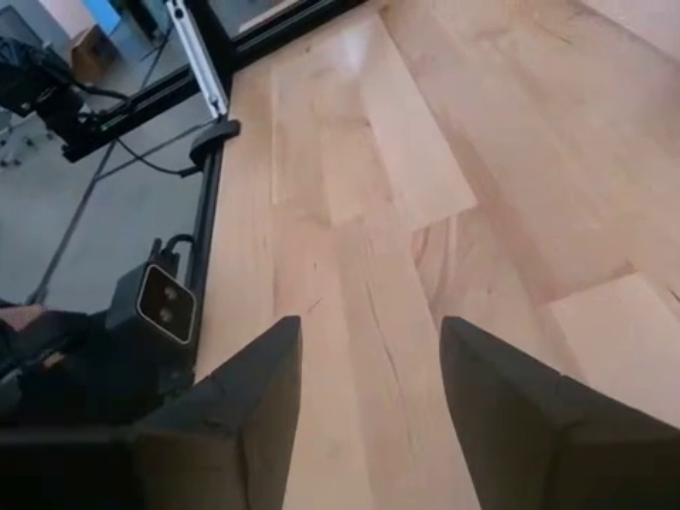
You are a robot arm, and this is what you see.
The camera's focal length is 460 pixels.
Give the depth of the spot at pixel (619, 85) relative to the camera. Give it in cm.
28.3 centimetres
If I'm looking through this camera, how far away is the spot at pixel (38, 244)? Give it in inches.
104.0 inches
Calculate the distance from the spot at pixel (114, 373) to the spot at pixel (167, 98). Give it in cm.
45.0 centimetres
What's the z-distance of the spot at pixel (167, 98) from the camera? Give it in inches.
24.4 inches
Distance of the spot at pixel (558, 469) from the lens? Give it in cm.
6.3 centimetres
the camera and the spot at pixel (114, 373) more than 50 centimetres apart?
no
